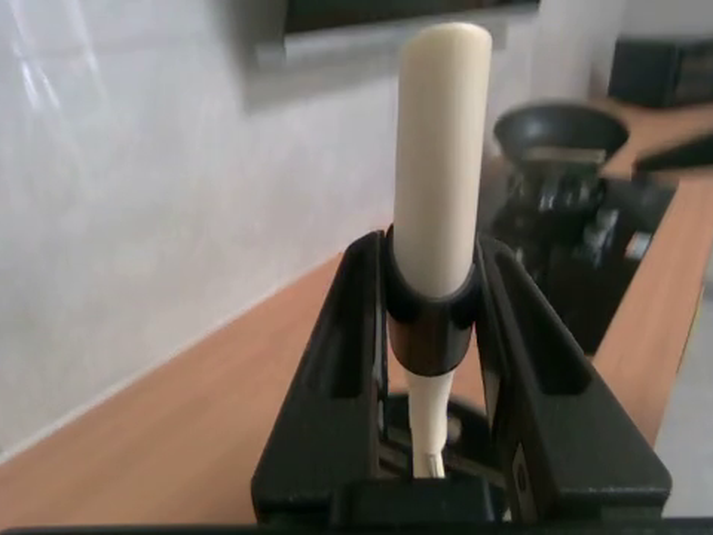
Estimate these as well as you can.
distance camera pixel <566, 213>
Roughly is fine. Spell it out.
Eighty-five centimetres.
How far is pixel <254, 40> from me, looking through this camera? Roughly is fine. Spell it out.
Seventy-two centimetres.
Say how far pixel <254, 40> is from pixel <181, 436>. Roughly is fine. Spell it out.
Fifty-five centimetres.
